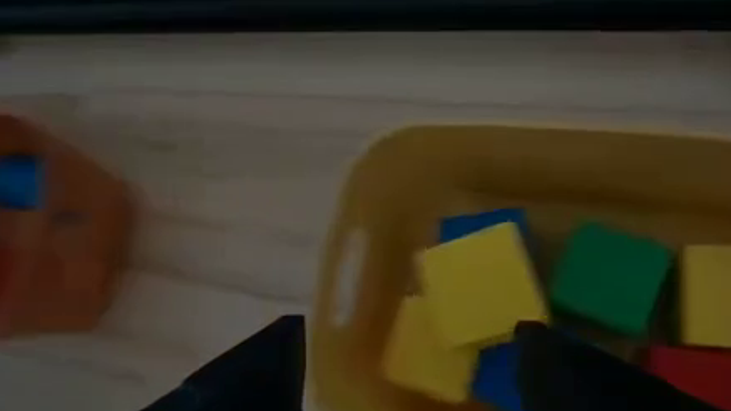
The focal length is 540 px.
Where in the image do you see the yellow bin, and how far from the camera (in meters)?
(377,211), 0.194 meters

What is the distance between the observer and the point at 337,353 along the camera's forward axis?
0.586ft

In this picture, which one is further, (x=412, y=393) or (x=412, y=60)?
(x=412, y=60)

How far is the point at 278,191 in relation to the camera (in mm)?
258

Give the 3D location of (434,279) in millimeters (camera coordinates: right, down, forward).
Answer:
(20, 22, 161)

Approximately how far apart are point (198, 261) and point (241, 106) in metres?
0.08

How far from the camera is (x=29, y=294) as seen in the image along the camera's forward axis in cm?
22.7

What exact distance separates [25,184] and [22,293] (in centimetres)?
7.2

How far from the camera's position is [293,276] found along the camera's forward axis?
0.24m

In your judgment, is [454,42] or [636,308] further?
[454,42]

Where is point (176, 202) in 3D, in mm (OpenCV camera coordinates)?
(-95, -1, 276)

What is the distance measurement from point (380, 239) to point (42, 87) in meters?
0.25

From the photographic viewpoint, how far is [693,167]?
155 mm

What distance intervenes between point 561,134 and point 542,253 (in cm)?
5.4

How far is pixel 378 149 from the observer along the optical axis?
0.18m

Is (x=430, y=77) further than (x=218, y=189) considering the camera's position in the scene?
No

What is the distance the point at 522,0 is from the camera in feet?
0.74

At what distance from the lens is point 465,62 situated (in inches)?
9.49
